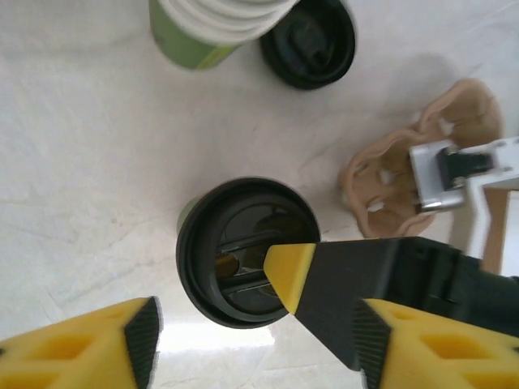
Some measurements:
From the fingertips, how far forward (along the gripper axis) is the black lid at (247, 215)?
8.7 centimetres
